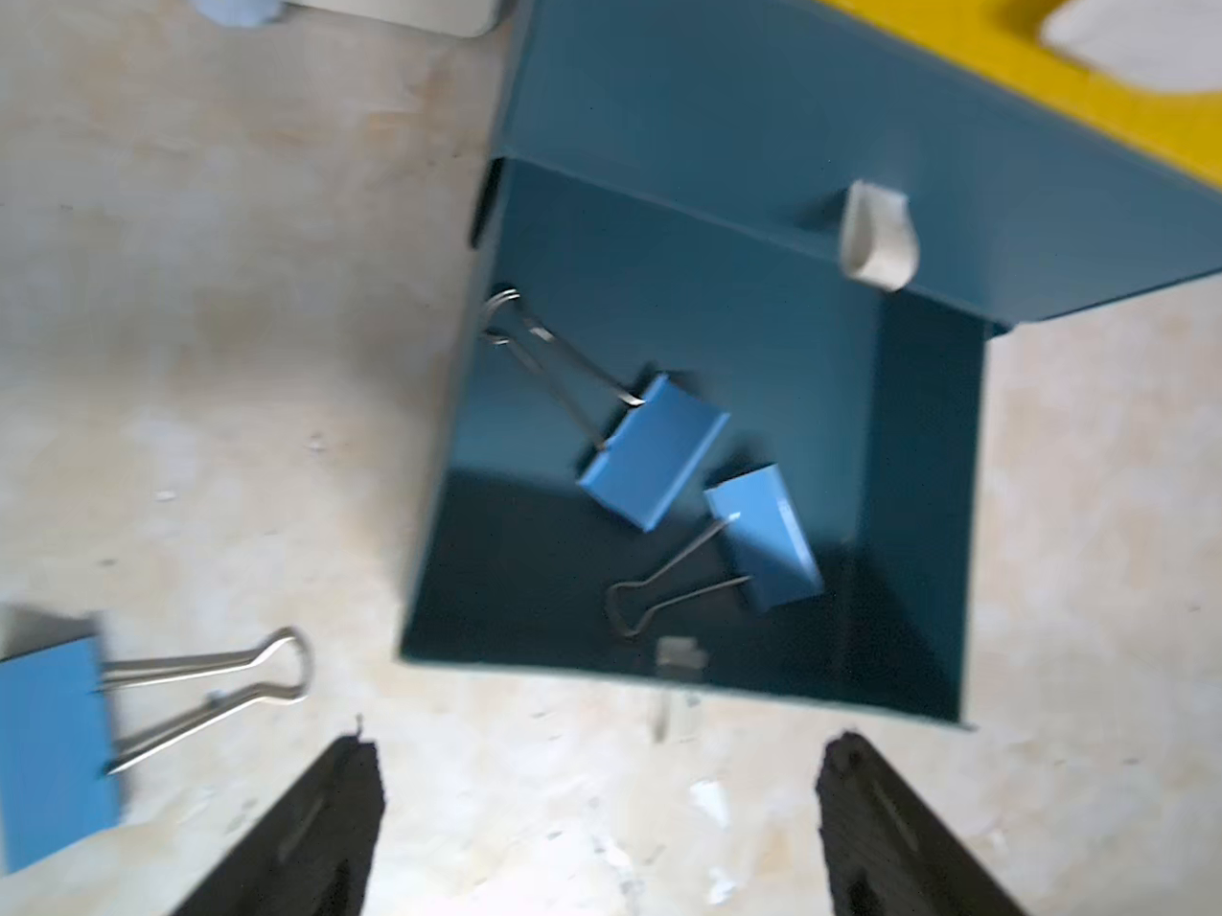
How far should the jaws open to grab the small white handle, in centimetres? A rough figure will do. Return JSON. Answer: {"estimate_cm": 2}
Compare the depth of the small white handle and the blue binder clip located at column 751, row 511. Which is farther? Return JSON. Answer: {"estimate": "blue binder clip"}
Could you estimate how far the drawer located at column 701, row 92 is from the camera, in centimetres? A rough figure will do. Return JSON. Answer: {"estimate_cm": 14}
